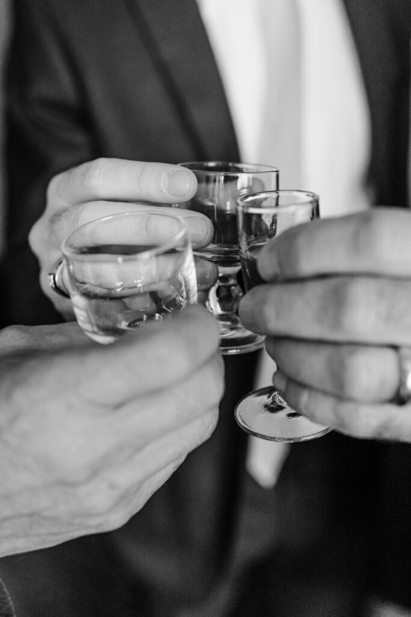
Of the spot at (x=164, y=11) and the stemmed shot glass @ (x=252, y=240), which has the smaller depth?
the stemmed shot glass @ (x=252, y=240)

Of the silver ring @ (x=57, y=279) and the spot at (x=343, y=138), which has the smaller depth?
the silver ring @ (x=57, y=279)

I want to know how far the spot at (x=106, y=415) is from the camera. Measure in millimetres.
approximately 232 millimetres

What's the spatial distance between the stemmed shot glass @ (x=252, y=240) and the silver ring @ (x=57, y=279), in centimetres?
approximately 9.6 centimetres

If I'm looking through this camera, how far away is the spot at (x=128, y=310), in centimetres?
approximately 28.0 centimetres

